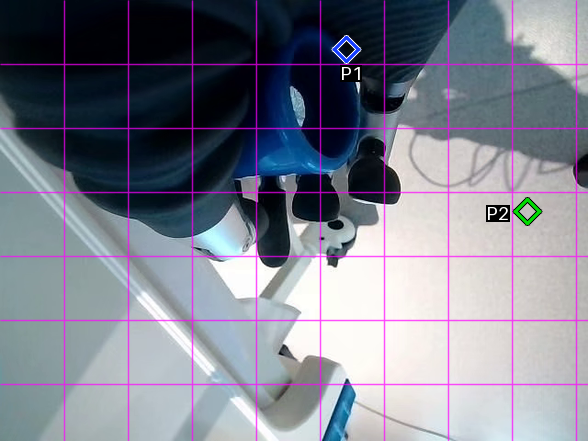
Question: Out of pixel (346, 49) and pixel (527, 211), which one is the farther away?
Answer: Pixel (527, 211)

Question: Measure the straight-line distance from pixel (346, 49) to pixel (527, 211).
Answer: 601 mm

